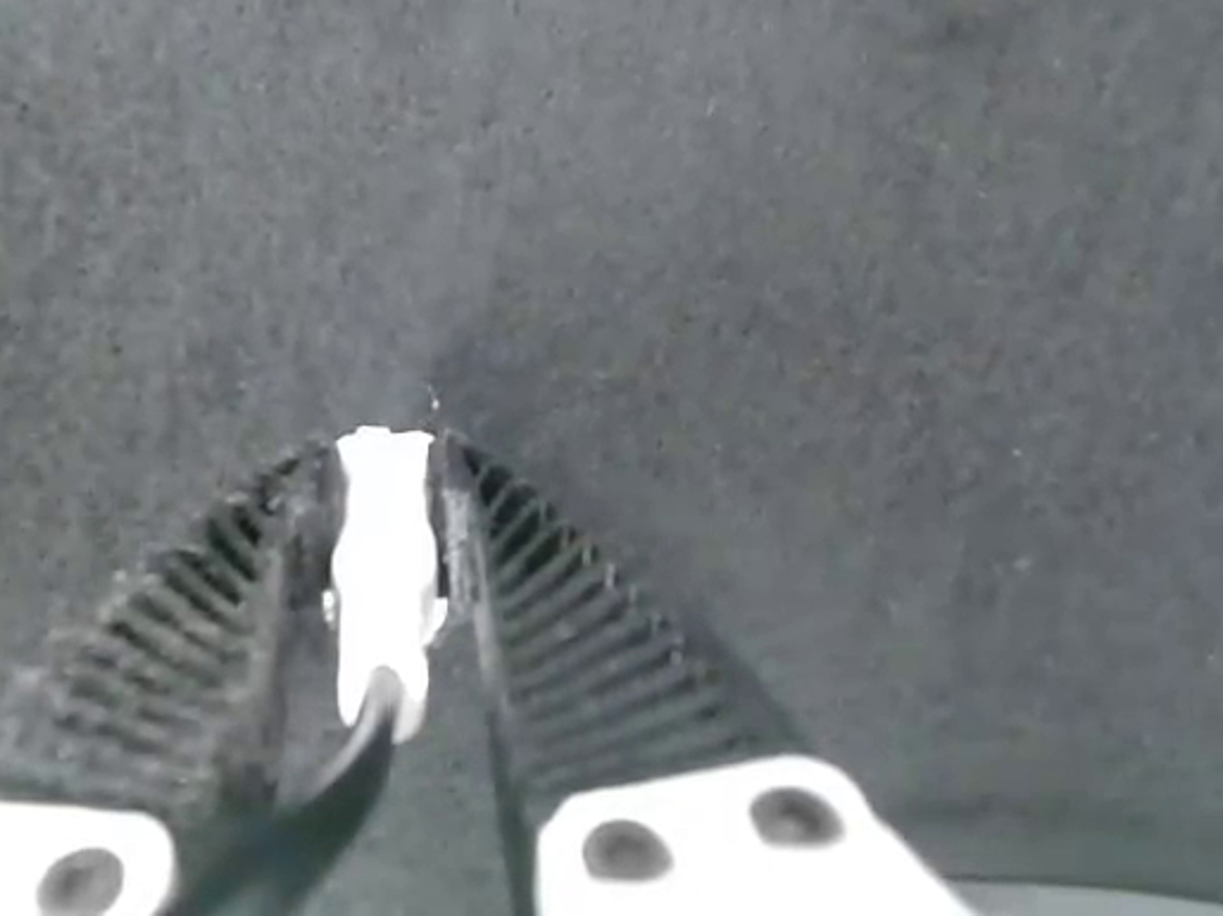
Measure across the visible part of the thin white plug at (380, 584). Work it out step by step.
Real size ≈ 1.1 cm
Endpoints: (331, 580), (436, 589)
Size in the image = √((436 - 331)² + (589 - 580)²) = 105 px
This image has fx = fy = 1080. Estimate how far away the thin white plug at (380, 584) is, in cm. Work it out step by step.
Distance from the camera = focal length · real size / size in the image = 1080 · 1.1 / 105 = 11.3 cm
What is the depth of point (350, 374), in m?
0.137
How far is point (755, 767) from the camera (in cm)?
8.0
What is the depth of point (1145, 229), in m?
0.135
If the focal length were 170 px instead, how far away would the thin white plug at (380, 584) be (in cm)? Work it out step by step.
Distance from the camera = focal length · real size / size in the image = 170 · 1.1 / 105 = 1.8 cm
